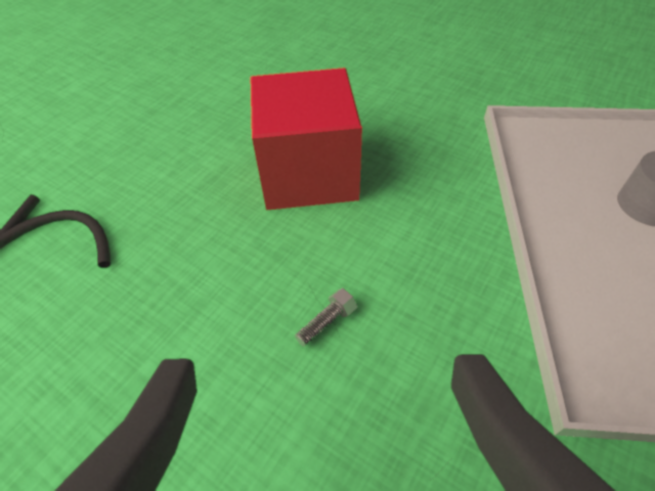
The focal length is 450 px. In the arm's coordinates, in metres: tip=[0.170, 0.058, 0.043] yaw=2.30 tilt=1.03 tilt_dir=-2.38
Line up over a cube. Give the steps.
Cube: pixel (306, 138)
Spot straight below the gripper: (331, 447)
Gap right in the picture ≈ -0.008 m
Gap up in the picture ≈ 0.140 m
Picture right, in the arm's axes = (cos(yaw), sin(yaw)) = (cos(2.30), sin(2.30)) = (-0.666, 0.746)
Picture up, in the arm's axes = (-sin(yaw), cos(yaw)) = (-0.746, -0.666)
Move = gap right × picture right + gap up × picture up = -0.008 × (-0.666, 0.746) + 0.140 × (-0.746, -0.666) = (-0.099, -0.099) m
New position = tip + move = (0.170, 0.058) + (-0.099, -0.099) = (0.071, -0.041) m
Length of the move = √((-0.099)² + (-0.099)²) = 0.140 m
Already lined up (within 0.02 m)? 0.140 ≥ 0.02, so no
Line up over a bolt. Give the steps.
Bolt: pixel (328, 316)
Spot straight below the gripper: (331, 447)
Gap right in the picture ≈ 0.001 m
Gap up in the picture ≈ 0.058 m
Picture right, in the arm's axes = (cos(yaw), sin(yaw)) = (cos(2.30), sin(2.30)) = (-0.666, 0.746)
Picture up, in the arm's axes = (-sin(yaw), cos(yaw)) = (-0.746, -0.666)
Move = gap right × picture right + gap up × picture up = 0.001 × (-0.666, 0.746) + 0.058 × (-0.746, -0.666) = (-0.044, -0.038) m
New position = tip + move = (0.170, 0.058) + (-0.044, -0.038) = (0.126, 0.020) m
Length of the move = √((-0.044)² + (-0.038)²) = 0.058 m
Already lined up (within 0.02 m)? 0.058 ≥ 0.02, so no
